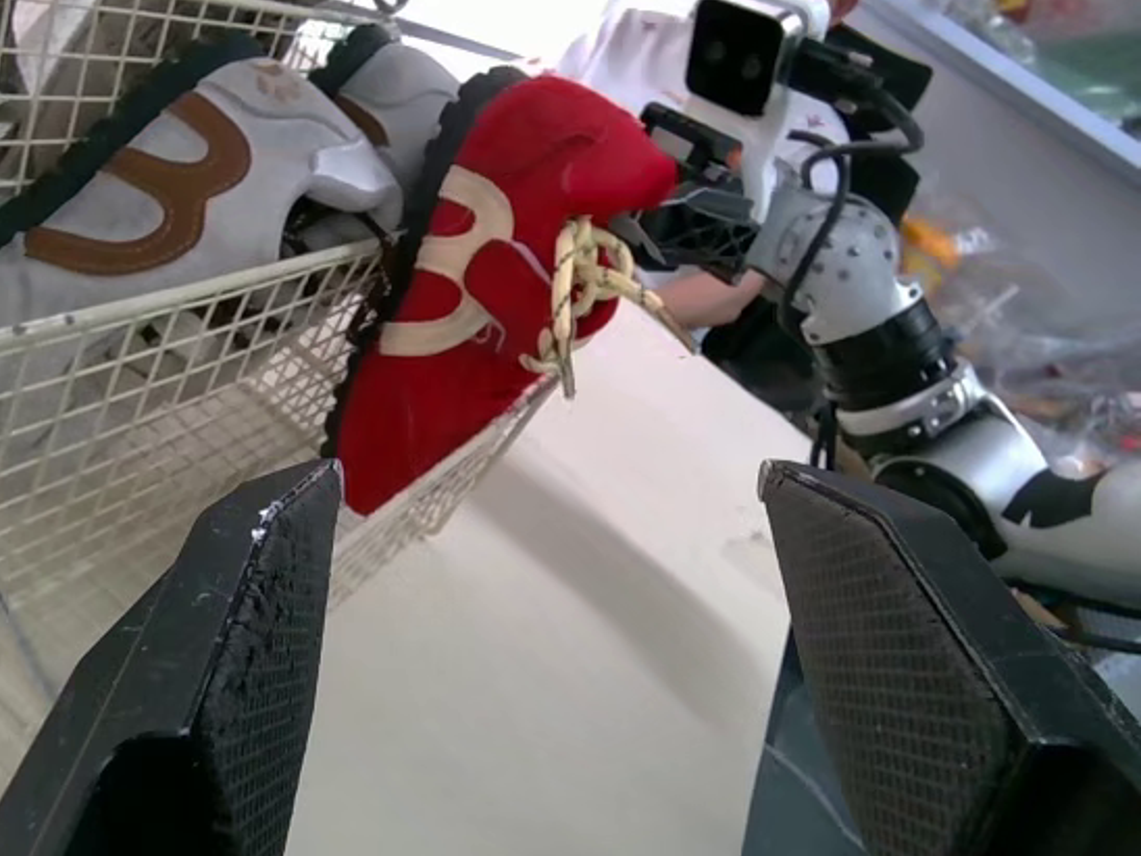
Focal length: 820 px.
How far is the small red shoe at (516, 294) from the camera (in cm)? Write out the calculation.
Physical size ~ 12.4 cm
Edges: (454, 451), (596, 93)
Size in the image = sqrt((596 - 454)**2 + (451 - 93)**2) = 385 px
Distance from the camera = focal length * physical size / size in the image = 820 * 12.4 / 385 = 26.4 cm
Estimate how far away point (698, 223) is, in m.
0.310
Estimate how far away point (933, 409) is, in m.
0.391
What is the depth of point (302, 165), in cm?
23.4
